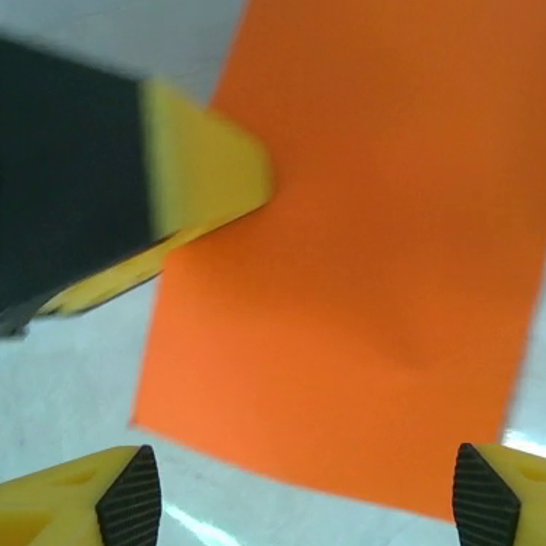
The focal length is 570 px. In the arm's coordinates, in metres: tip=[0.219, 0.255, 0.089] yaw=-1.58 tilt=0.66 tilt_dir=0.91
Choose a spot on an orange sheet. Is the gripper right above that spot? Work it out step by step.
Orange sheet: pixel (337, 340)
Going straight down, the gripper lands at: (453, 362)
Error right in the picture: about -0.035 m
Error up in the picture: about 0.003 m
Picture right, in the arm's axes = (cos(yaw), sin(yaw)) = (cos(-1.58), sin(-1.58)) = (-0.009, -1.000)
Picture up, in the arm's axes = (-sin(yaw), cos(yaw)) = (1.000, -0.009)
Move = error right * picture right + error up * picture up = -0.035 * (-0.009, -1.000) + 0.003 * (1.000, -0.009) = (0.003, 0.035) m
New position = tip + move = (0.219, 0.255) + (0.003, 0.035) = (0.222, 0.290) m
Length of the move = sqrt(0.003^2 + 0.035^2) = 0.035 m
Lined up (within 0.02 m)? 0.035 >= 0.02, so no
